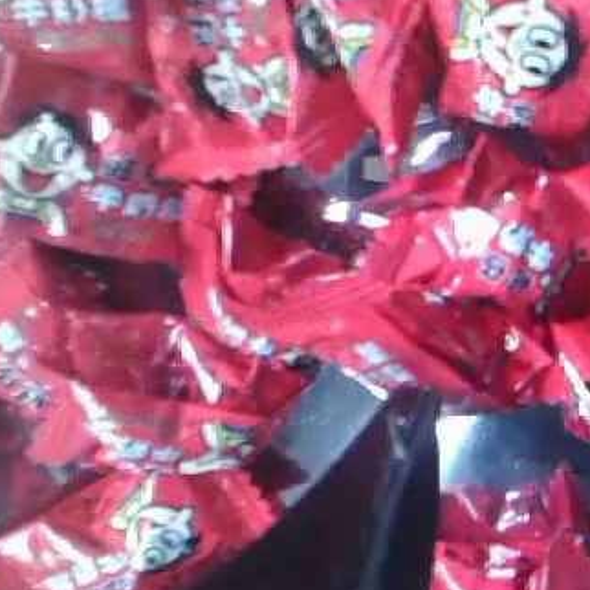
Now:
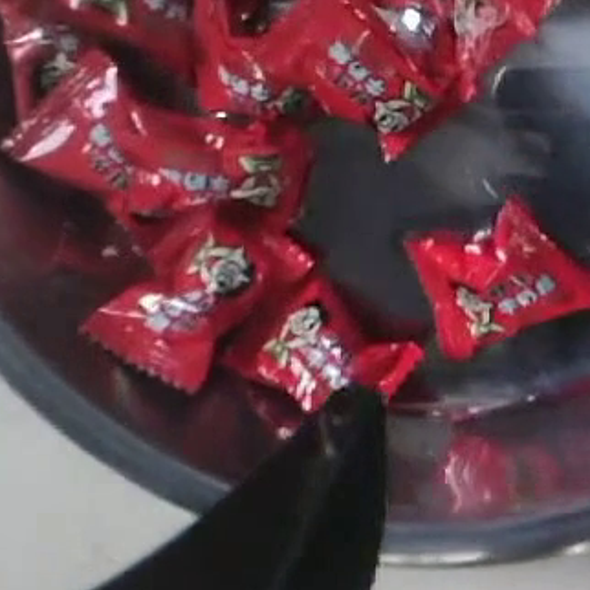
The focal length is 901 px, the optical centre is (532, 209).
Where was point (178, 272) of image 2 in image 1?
[98, 522]
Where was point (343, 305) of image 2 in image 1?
hidden
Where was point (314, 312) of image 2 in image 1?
out of view
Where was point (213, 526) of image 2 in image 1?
on the gripper
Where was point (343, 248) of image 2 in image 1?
hidden
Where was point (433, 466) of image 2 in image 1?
out of view
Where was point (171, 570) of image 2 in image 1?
on the gripper
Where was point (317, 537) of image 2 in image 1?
on the gripper
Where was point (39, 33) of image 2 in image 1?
out of view
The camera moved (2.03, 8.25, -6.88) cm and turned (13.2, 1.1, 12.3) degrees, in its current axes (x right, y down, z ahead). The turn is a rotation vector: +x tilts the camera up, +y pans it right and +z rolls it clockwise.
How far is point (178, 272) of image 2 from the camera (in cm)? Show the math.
In image 1: (98, 522)
Lens distortion: small
With the camera's turn undone = (98, 522) rotated by (-13.2, -1.1, -12.3) degrees = (129, 888)
Parallax in y = 888 - 272 = 616 px
Pixels from centre = 888 - 209 = 679 px
Depth = (focal length * move down - pixels from centre * move ahead) / parallax = (901 * 8.25 - 679 * (-6.88)) / 616 = (7433.25 - (-4671.52)) / 616 = 12104.77 / 616 = 19.7 cm
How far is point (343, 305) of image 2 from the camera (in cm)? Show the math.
In image 1: hidden, so can't triangulate
Estimated depth ≈ 20.8 cm
